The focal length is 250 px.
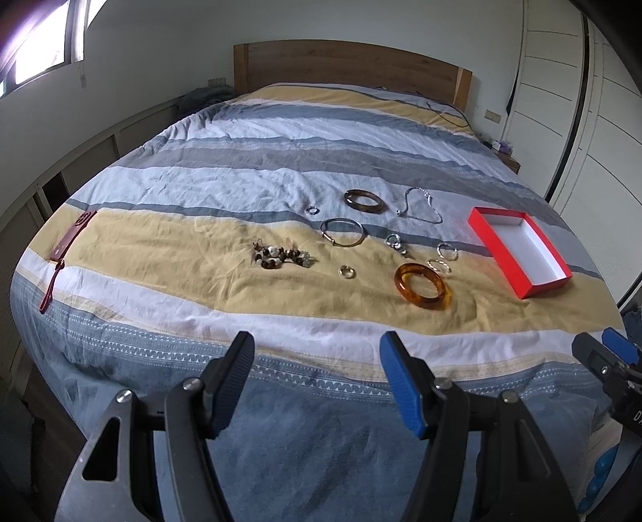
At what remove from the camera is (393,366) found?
0.095m

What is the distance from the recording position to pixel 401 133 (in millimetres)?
865

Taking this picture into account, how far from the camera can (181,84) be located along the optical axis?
133.7 centimetres

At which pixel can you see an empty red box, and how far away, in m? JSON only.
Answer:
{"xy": [518, 251], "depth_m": 0.387}

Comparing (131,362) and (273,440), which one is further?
(131,362)

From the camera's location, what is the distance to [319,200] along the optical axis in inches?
17.27

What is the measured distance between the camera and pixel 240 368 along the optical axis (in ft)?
0.306

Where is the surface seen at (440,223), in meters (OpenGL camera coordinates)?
(0.235, 0.090, -0.425)

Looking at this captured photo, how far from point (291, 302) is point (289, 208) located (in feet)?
0.647

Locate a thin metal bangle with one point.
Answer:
(342, 232)

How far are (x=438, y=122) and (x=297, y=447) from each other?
1.662m

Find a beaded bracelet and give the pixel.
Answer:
(281, 257)

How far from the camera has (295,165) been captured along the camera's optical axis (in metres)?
0.545

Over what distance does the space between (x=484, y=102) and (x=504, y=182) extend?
1.484 meters

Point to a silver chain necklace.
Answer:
(419, 206)

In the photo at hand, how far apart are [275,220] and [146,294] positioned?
0.230 metres

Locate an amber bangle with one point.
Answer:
[422, 286]

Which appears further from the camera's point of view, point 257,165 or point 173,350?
point 257,165

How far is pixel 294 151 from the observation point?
1.999 ft

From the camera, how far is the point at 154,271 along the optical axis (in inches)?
11.82

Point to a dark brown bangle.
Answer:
(363, 200)

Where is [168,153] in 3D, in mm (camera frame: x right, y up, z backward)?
(-477, 373, -616)

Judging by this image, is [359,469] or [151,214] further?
[151,214]
